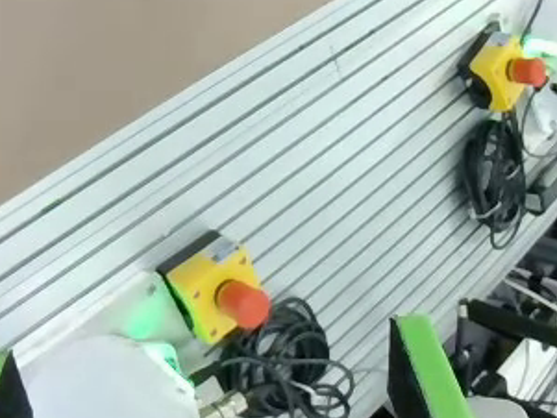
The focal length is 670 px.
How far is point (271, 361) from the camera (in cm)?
72.2
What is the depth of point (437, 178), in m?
0.867
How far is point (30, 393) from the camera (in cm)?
57.7
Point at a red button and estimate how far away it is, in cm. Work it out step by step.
Location: (245, 302)
Edge pixels: (217, 291), (266, 316)
Span in the image = sqrt((266 - 217)^2 + (316 - 291)^2) = 55 px
True span: about 5.1 cm
Distance = focal length * true span / span in the image = 670 * 5.1 / 55 = 62.1 cm
